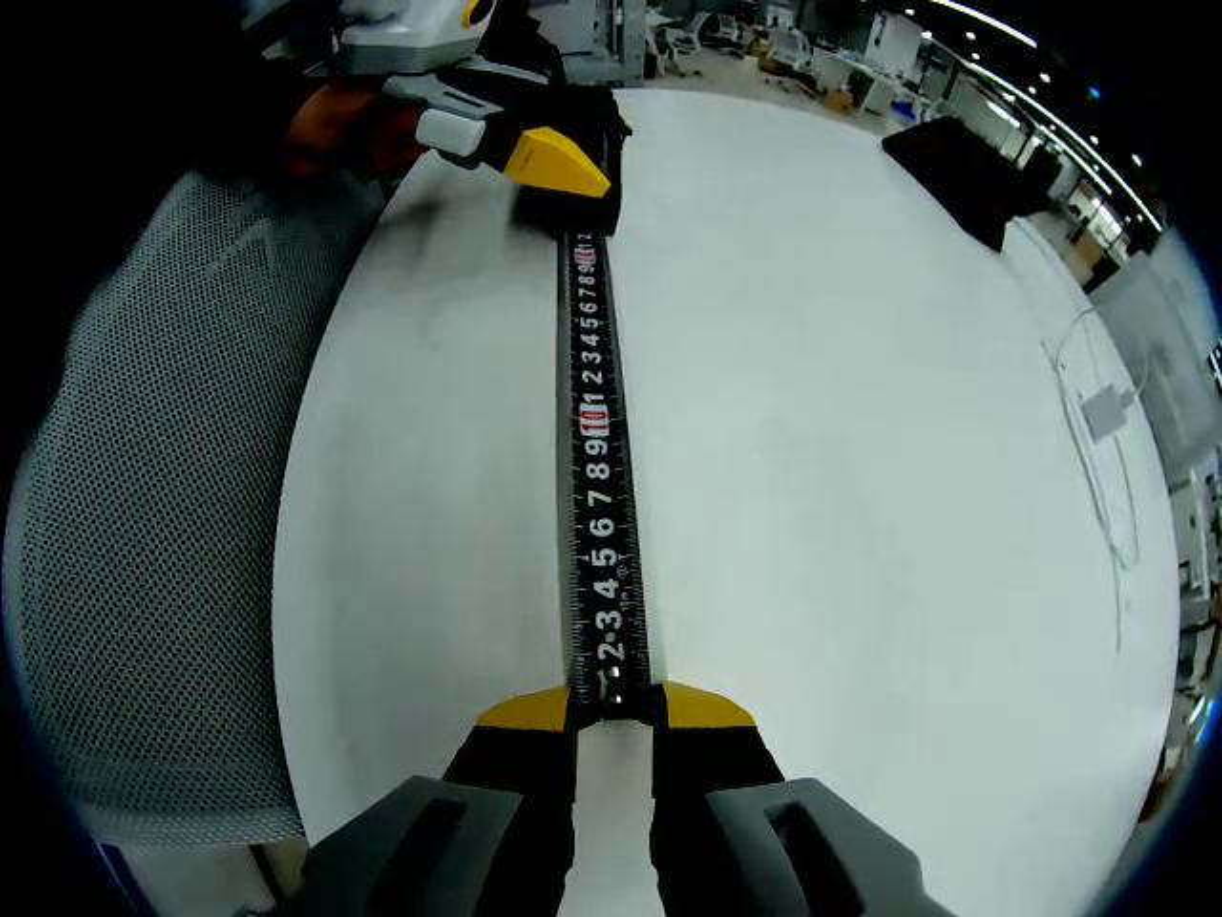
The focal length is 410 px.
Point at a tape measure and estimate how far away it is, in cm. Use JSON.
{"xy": [608, 640], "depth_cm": 11.0}
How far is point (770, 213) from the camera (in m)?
0.199
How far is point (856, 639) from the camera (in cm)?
12.5
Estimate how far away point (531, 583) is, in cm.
13.4
